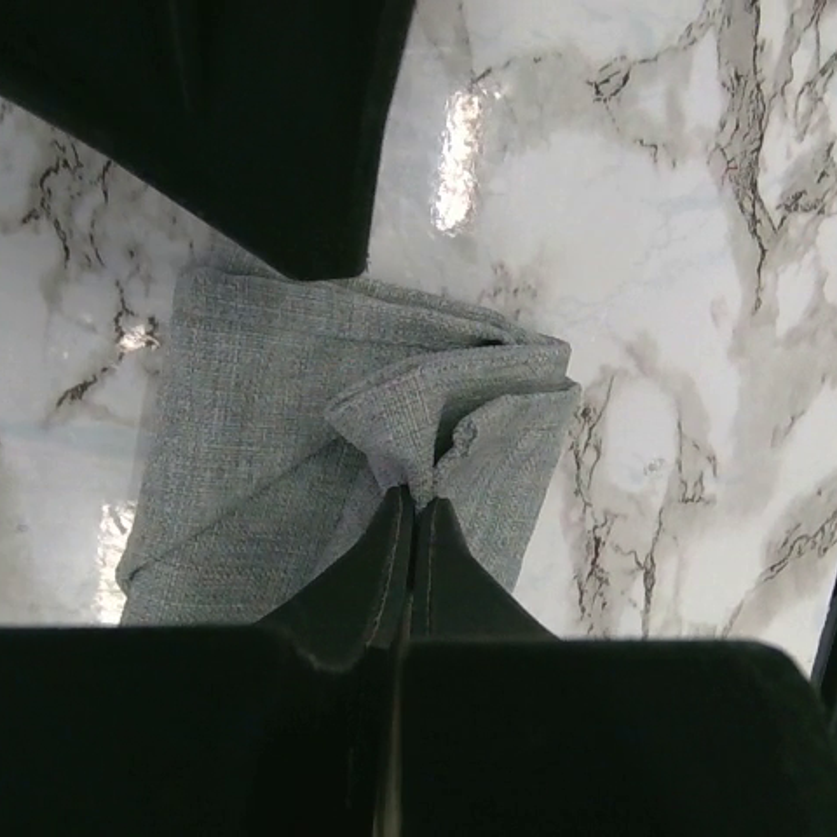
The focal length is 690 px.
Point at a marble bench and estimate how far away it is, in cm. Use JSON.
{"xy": [675, 227], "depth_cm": 19.3}
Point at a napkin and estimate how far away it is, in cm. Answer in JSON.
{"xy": [257, 401], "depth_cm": 14.9}
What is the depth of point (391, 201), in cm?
16.7
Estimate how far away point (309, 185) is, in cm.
9.1
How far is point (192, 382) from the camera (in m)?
0.149
